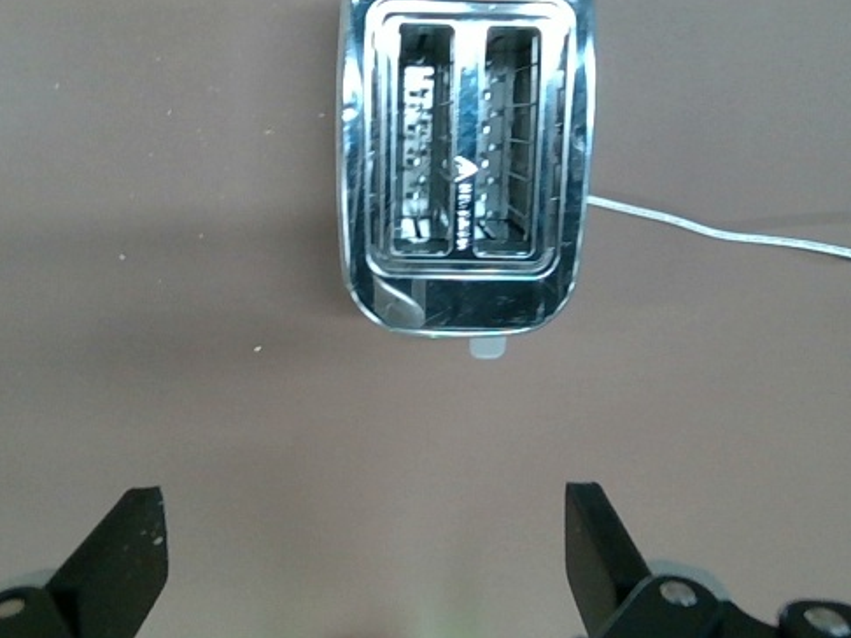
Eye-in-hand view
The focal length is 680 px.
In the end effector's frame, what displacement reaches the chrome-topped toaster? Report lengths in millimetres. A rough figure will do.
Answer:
right 48, up 100, forward 258
